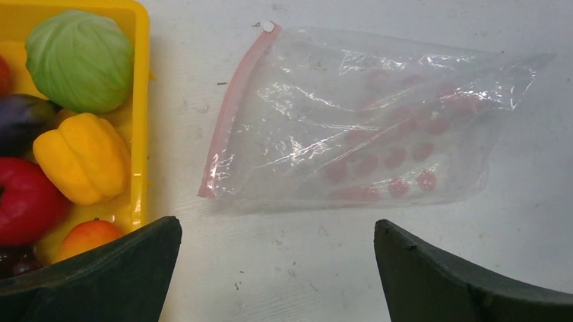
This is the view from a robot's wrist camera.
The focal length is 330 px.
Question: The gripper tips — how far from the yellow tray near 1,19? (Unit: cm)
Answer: 38.7

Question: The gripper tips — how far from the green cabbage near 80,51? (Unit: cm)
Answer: 27.2

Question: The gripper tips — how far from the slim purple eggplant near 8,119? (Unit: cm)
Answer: 31.5

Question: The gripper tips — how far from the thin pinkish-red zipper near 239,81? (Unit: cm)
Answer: 26.3

